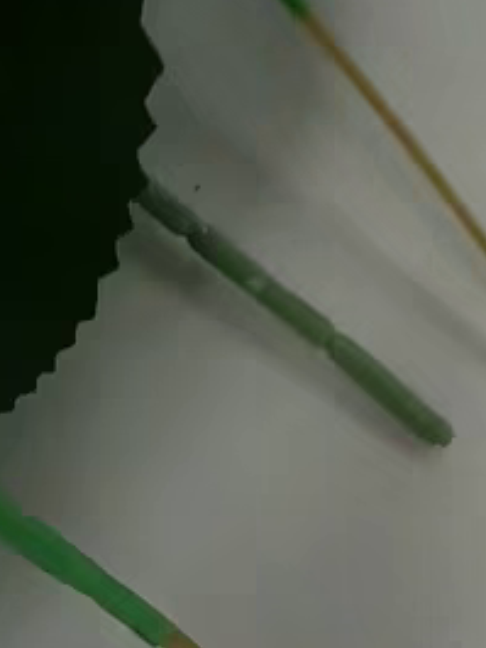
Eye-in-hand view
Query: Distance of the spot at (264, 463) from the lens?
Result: 17.2 centimetres.
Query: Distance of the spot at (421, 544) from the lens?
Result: 18.2 centimetres.
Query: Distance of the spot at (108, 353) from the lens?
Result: 16.5 centimetres.
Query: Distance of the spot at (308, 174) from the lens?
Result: 18.6 centimetres.
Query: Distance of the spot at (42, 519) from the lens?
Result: 15.6 centimetres.
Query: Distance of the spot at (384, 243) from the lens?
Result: 19.0 centimetres.
